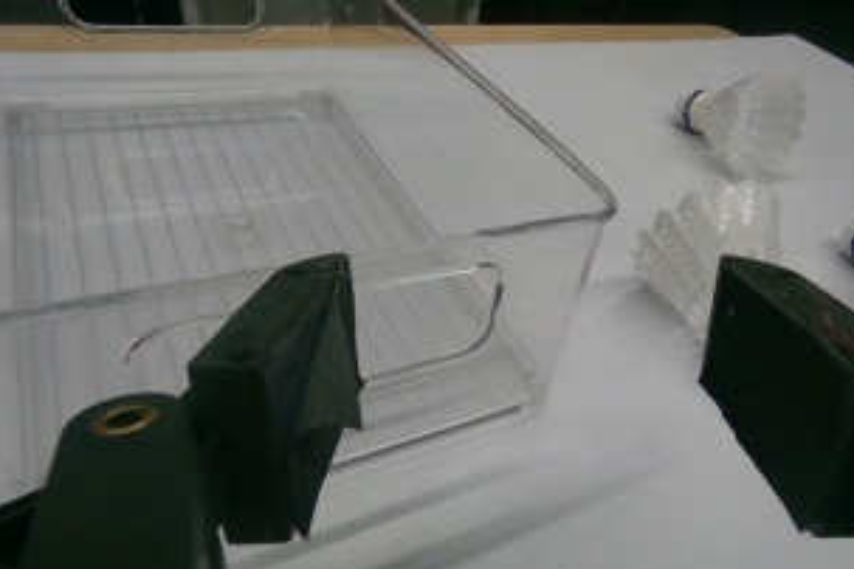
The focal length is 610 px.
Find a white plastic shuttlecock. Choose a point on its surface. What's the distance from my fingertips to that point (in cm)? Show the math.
Where the fingertips would meet: at (529, 312), depth ≈ 10.8 cm
White plastic shuttlecock: at (748, 116), depth ≈ 37.0 cm
Ahead = object depth - fingertip depth = 37.0 - 10.8 = 26.2 cm
Right of the fingertips ≈ 14.5 cm
Down from the fingertips ≈ -13.0 cm
Total distance = √(ahead² + right² + down²) = √(26.2² + 14.5² + (-13.0)²) = 32.6 cm
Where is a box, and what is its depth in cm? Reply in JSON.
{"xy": [147, 161], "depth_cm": 27.7}
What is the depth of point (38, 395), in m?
0.113
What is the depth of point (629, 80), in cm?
47.3
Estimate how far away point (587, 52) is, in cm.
50.3
